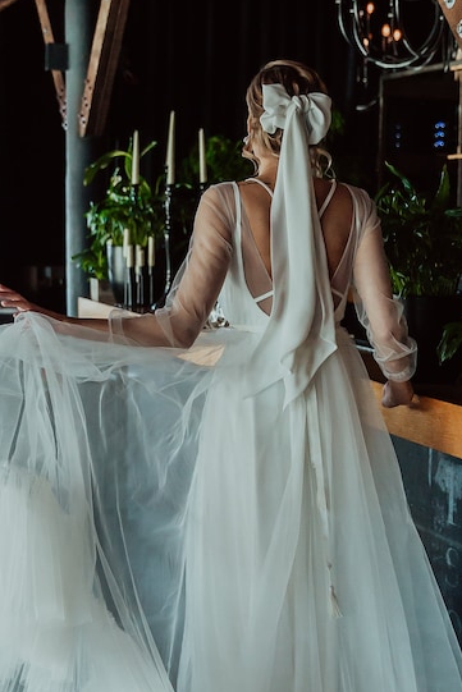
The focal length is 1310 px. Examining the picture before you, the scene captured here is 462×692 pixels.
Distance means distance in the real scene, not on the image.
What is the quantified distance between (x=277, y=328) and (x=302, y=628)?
0.62 m

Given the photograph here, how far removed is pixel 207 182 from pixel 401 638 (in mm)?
3255

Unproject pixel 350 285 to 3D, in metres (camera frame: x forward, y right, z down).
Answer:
(2.87, 0.26, -0.13)

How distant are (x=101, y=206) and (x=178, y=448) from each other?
3.84m

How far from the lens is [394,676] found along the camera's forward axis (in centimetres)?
263

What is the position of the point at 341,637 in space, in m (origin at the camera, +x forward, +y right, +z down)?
(2.63, 0.22, 0.59)

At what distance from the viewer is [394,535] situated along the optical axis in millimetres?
2752

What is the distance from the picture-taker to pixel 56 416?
2914 millimetres

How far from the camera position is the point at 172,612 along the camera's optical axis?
2789 mm

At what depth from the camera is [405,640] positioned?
104 inches

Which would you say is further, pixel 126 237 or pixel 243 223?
pixel 126 237

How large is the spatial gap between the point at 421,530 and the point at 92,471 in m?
0.97

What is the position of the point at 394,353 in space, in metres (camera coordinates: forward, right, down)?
(2.84, 0.36, 0.02)

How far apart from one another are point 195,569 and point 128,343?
1.76 ft

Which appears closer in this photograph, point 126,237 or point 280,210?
point 280,210

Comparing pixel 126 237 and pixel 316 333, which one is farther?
pixel 126 237

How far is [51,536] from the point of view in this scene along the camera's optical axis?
2.86 m

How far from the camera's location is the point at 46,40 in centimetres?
873

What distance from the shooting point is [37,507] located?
113 inches

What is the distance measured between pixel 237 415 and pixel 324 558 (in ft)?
1.15

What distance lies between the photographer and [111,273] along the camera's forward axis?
22.5 feet
